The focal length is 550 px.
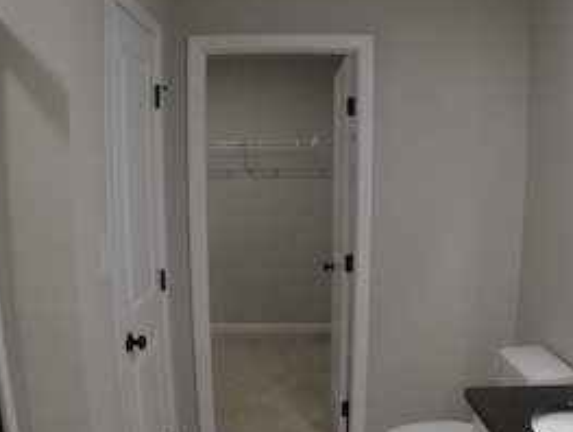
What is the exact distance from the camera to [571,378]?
1971 millimetres

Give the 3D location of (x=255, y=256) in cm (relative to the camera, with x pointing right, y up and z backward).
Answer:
(-26, -41, -498)

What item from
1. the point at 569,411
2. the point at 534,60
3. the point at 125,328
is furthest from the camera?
the point at 534,60

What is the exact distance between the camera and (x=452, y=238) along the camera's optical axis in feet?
8.76

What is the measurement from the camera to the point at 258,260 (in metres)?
4.99

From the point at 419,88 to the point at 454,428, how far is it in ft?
5.10

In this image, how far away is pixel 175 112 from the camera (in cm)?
265

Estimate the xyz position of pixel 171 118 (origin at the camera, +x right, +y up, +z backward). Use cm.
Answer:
(-51, 40, -264)

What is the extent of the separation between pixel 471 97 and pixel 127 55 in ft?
5.00

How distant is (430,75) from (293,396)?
2221 mm

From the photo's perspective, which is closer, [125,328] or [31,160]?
[31,160]

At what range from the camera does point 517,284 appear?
2.66 m

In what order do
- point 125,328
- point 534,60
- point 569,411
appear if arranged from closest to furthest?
point 569,411 → point 125,328 → point 534,60

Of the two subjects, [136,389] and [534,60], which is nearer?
[136,389]

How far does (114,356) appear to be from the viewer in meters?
1.77

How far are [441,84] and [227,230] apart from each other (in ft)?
8.85

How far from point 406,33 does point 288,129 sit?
227 cm

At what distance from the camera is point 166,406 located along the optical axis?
2.42 meters

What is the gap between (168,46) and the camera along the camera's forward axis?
2.64 meters

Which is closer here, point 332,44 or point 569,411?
point 569,411

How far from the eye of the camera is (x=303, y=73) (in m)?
4.78

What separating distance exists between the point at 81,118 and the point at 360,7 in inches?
58.8

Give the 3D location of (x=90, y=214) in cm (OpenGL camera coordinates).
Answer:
(-56, -2, -164)
